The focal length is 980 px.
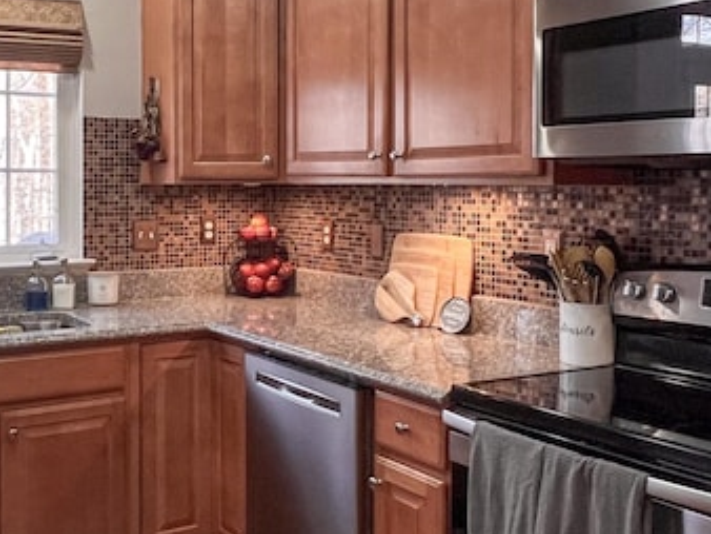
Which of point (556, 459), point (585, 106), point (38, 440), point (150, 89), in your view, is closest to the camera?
point (556, 459)

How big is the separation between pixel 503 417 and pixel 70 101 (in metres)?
2.25

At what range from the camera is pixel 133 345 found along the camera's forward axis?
10.1 ft

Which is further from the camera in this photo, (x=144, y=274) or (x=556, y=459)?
(x=144, y=274)

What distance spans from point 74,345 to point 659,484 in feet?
6.15

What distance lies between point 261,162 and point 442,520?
162 centimetres

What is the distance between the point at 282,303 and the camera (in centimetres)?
363

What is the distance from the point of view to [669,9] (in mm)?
2036

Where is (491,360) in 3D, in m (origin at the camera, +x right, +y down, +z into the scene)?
(0.34, 0.24, 2.55)

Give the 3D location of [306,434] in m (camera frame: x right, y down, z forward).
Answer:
(-0.14, 0.46, 2.69)

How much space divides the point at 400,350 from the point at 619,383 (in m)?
0.61

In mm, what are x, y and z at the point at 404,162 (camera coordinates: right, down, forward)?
(140, -300, 2855)

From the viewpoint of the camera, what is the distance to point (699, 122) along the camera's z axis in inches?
77.9

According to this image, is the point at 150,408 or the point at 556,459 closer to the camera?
the point at 556,459

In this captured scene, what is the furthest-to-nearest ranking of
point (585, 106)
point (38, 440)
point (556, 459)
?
point (38, 440) → point (585, 106) → point (556, 459)

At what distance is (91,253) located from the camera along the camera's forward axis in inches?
143

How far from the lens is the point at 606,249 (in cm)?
252

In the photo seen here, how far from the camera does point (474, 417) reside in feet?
6.94

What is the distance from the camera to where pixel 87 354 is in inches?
118

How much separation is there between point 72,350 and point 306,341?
2.50 ft

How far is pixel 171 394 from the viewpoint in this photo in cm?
318

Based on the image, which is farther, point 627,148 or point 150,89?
point 150,89

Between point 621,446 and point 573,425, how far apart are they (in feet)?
0.39
